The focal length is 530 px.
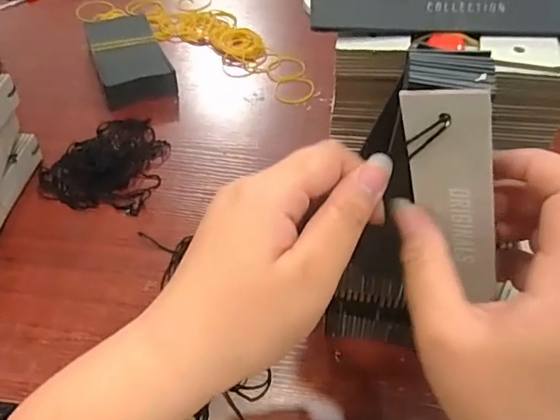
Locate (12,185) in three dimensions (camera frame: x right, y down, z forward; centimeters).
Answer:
(-24.4, -2.2, 48.1)

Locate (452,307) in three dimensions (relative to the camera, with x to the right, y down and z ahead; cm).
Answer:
(6.7, 3.8, 20.8)

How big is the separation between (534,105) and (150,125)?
41.4 cm

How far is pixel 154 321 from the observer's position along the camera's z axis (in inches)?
8.40

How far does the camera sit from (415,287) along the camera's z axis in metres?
0.216

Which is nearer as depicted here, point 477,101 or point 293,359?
point 477,101

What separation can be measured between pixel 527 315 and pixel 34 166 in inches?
18.09

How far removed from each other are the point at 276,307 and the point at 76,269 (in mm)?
307

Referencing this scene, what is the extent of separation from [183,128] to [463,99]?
412mm

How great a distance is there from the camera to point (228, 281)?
200 mm

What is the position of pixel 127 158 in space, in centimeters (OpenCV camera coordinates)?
(-15.1, -5.2, 52.3)

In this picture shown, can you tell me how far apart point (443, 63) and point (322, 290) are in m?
0.099

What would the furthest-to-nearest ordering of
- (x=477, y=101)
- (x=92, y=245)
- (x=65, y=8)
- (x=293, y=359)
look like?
(x=65, y=8) > (x=92, y=245) > (x=293, y=359) > (x=477, y=101)

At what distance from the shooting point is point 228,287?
200 millimetres

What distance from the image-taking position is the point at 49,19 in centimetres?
70.0

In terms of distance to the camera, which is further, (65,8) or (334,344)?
(65,8)

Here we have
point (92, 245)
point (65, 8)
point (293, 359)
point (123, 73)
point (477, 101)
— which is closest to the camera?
point (477, 101)

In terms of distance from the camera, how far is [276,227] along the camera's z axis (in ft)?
0.682

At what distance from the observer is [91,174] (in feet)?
1.673

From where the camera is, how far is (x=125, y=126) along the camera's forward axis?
0.552 m

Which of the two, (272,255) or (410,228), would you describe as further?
(410,228)

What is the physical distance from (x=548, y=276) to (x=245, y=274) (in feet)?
0.357

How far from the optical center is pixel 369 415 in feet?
1.245
